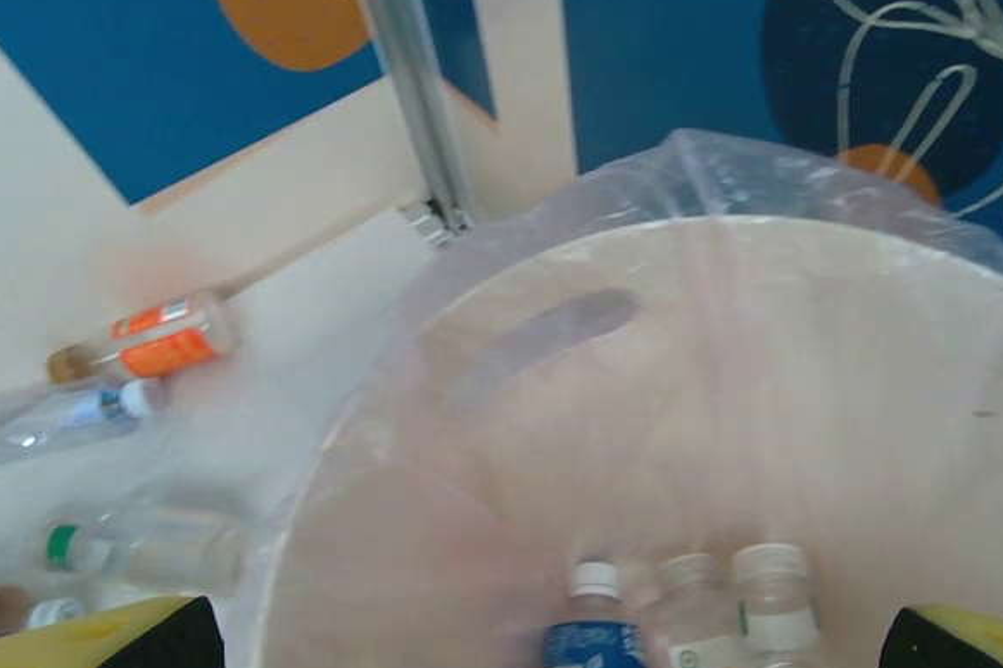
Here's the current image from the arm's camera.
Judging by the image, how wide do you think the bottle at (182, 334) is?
5.5 cm

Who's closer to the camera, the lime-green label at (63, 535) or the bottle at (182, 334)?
the lime-green label

